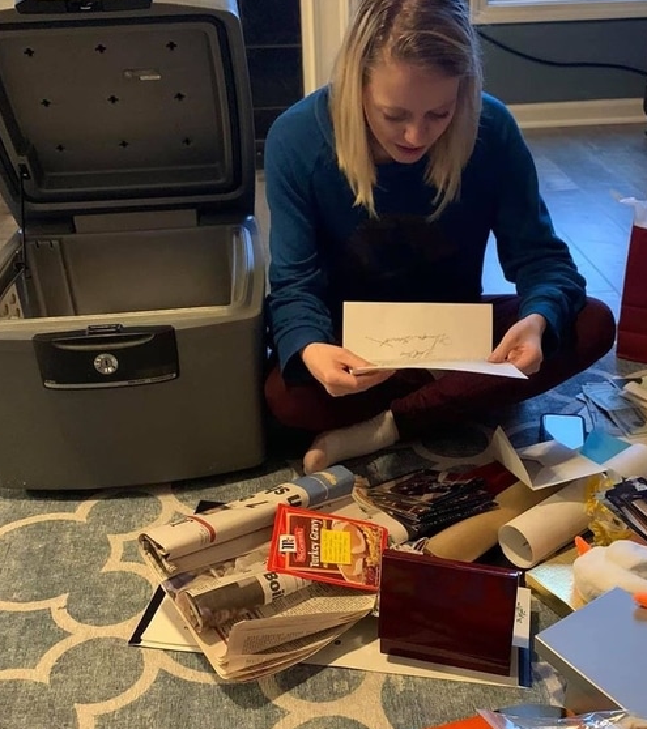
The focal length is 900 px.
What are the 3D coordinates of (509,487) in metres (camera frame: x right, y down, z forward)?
(0.25, 0.16, 1.20)

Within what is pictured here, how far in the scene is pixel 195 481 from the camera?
1.32 metres

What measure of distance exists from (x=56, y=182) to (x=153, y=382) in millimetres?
421

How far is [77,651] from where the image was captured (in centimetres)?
104

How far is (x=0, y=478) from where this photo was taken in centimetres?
126

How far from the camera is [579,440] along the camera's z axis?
1.32 metres

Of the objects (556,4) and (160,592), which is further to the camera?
(556,4)

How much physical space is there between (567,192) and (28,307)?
5.20ft

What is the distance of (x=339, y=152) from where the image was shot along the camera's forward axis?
1213mm

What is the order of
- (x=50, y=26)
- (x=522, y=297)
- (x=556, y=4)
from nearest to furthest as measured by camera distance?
1. (x=50, y=26)
2. (x=522, y=297)
3. (x=556, y=4)

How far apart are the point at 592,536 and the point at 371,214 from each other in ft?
1.71

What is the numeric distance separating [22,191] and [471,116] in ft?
2.22

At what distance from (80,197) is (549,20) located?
6.87ft

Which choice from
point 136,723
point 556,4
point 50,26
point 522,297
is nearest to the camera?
point 136,723

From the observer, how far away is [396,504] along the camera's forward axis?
1.17 meters

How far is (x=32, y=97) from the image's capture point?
1274 millimetres

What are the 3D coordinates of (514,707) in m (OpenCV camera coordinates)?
(0.19, 0.34, 0.92)

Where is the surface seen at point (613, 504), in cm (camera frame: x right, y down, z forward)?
(36, 17, 111)

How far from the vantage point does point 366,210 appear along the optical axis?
1270 millimetres

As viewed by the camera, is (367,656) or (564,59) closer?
(367,656)

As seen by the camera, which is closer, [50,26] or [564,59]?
[50,26]

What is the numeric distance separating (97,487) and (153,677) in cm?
34

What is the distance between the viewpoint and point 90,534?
122 cm
